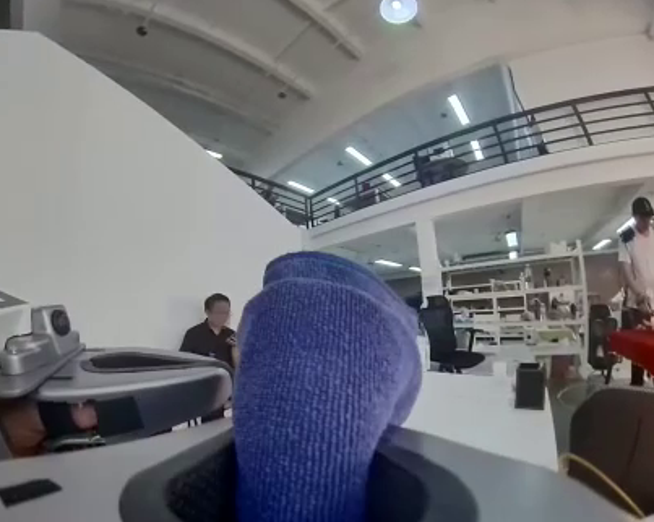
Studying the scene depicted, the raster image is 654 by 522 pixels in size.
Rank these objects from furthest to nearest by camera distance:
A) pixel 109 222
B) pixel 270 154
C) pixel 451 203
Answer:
pixel 270 154, pixel 451 203, pixel 109 222

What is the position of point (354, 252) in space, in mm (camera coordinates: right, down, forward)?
(705, -232, 6299)

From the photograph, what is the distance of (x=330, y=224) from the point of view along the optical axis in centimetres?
486.8

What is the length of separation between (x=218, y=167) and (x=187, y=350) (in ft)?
5.795

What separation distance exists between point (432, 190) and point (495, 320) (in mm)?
2038

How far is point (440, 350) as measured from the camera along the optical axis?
2.672 meters

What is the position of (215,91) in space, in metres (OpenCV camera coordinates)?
(-2.559, -4.193, 5.087)

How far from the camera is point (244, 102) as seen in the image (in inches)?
220.18

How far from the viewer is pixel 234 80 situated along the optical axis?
491.6 centimetres

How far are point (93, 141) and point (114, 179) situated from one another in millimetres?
369

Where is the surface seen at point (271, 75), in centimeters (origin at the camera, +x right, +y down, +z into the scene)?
(-115.2, -432.4, 499.7)

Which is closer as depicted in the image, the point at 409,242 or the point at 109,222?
the point at 109,222

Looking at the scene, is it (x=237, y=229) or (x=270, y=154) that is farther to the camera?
(x=270, y=154)

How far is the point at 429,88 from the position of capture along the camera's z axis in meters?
4.090

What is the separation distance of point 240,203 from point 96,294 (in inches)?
61.69

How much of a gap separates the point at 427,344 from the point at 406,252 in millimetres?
5780

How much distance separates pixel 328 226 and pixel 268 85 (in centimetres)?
380.9

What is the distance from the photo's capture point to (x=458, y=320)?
3.413 metres

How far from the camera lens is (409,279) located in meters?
8.143

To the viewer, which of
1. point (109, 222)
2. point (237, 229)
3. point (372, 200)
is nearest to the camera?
point (109, 222)

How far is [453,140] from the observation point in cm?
438.6

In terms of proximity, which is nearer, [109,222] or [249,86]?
[109,222]

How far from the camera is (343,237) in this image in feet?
15.464
